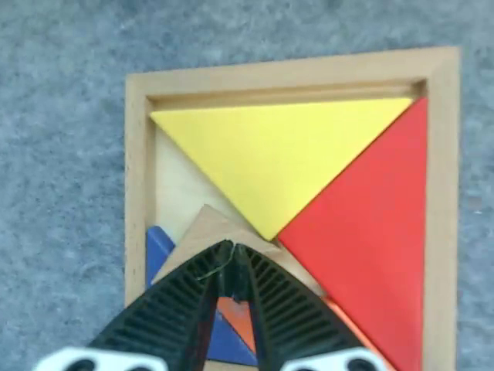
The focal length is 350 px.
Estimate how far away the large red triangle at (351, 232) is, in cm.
11.5
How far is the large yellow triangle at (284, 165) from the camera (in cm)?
12.5
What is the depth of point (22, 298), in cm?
16.5
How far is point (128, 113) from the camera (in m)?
0.139
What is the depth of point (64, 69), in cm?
15.7
